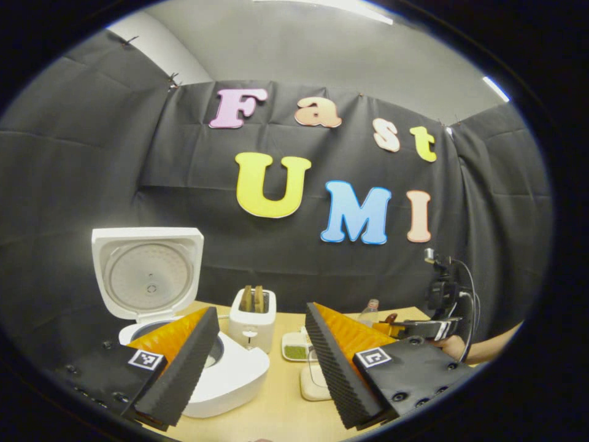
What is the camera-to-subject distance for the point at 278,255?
0.92 metres

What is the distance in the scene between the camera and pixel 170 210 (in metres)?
0.83

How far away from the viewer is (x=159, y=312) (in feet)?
1.19

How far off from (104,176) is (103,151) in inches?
5.11

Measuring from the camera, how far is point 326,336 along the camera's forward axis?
96mm

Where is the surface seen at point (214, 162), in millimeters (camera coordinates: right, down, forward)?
(-390, -335, 880)

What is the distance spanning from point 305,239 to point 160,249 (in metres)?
0.69

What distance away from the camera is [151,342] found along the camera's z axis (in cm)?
6.7

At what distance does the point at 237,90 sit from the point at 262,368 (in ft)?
4.56

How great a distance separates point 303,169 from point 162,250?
76.9cm

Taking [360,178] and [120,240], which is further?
[360,178]

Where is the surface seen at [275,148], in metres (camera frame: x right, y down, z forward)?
(-0.086, -0.417, 0.933)

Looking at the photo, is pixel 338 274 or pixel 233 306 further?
pixel 338 274

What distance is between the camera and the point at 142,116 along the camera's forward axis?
2.186 feet

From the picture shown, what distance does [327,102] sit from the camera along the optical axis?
96.7 centimetres

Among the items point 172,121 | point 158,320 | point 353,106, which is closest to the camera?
point 158,320

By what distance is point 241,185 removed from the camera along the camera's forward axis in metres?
0.89

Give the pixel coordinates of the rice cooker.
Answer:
(215, 374)
